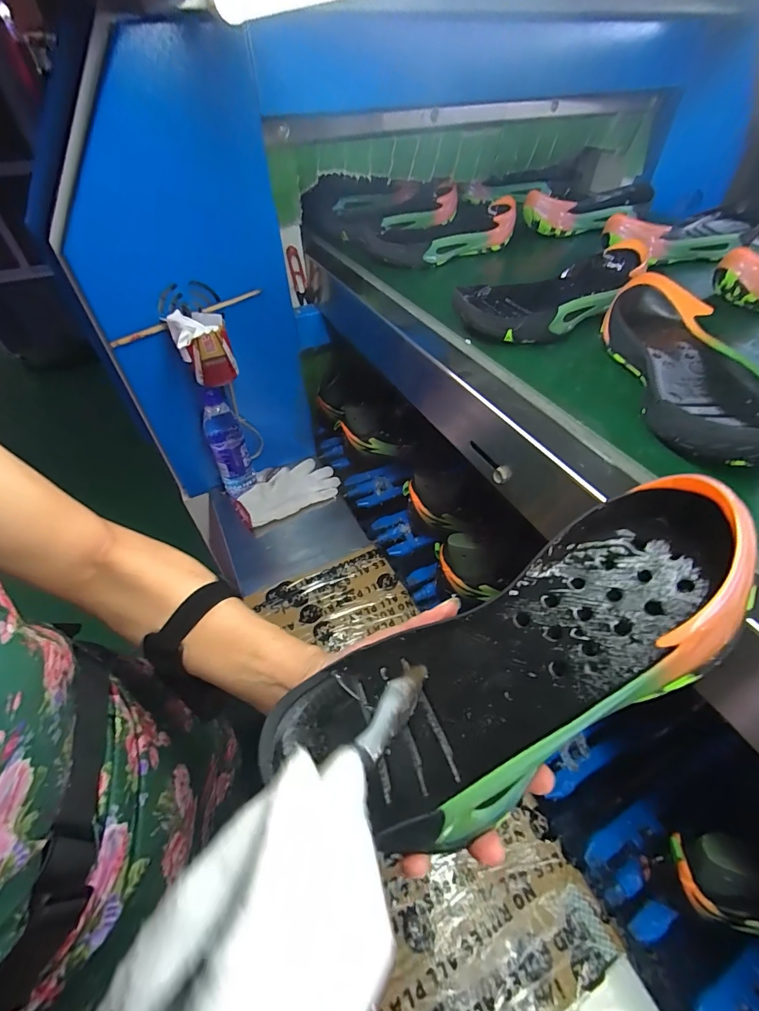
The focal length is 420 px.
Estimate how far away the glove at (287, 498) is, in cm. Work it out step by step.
Opposite edges: (237, 510), (333, 472)
Physical size ≈ 20.9 cm
Size in pixels = √((333 − 237)² + (510 − 472)²) = 103 px
Depth = focal length × physical size ÷ size in pixels = 420 × 20.9 ÷ 103 = 85.2 cm
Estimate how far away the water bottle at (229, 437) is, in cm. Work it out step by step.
Opposite edges: (206, 389), (245, 492)
Physical size ≈ 20.1 cm
Size in pixels = √((245 − 206)² + (492 − 389)²) = 110 px
Depth = focal length × physical size ÷ size in pixels = 420 × 20.1 ÷ 110 = 76.7 cm
